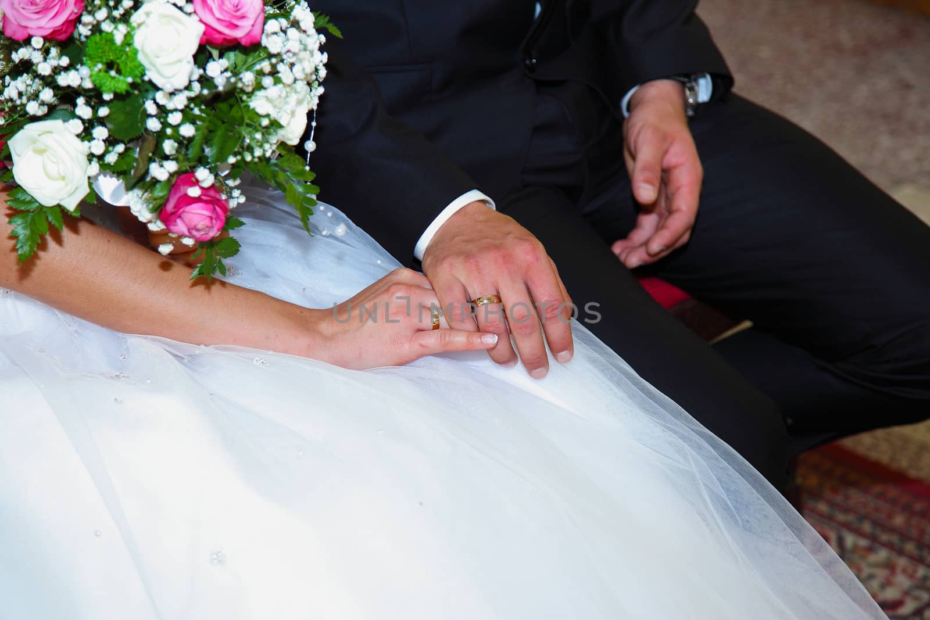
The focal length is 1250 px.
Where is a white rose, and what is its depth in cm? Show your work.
Location: (50, 164)
Opposite edges: (26, 125), (75, 206)
Apparent size = sqrt((75 - 26)^2 + (206 - 125)^2) = 95 px
Physical size ≈ 6.7 cm
Depth = focal length * physical size / apparent size = 1250 * 6.7 / 95 = 88.2 cm
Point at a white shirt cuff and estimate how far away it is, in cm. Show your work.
Location: (701, 92)
Opposite edges: (621, 102), (712, 85)
Apparent size = sqrt((712 - 621)^2 + (102 - 85)^2) = 93 px
Physical size ≈ 10.1 cm
Depth = focal length * physical size / apparent size = 1250 * 10.1 / 93 = 135.8 cm
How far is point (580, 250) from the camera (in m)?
1.177
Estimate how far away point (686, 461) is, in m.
0.991
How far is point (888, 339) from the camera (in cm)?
125.9
